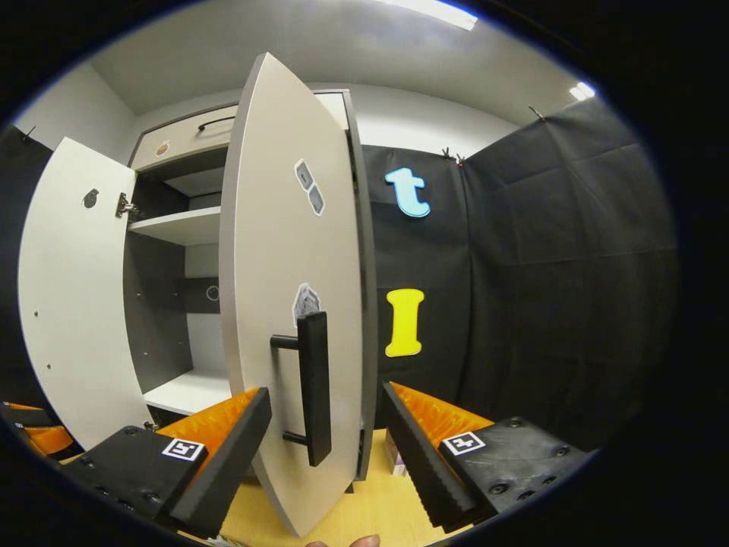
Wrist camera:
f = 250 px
- From where the camera stands, is the surface at (394, 145) or the surface at (482, 325) closer?
= surface at (482, 325)
- Give the depth of the surface at (367, 200) relative to the camera. (Unit: cm) Number only.
= 36.9
- what depth is the surface at (468, 120) at
(Unit: cm) Number only.
= 187.1
- Camera-wise, the surface at (216, 289) or the surface at (163, 145), which is closer?
= surface at (163, 145)
- depth from camera for the surface at (159, 183)
(Unit: cm) Number only.
= 42.6
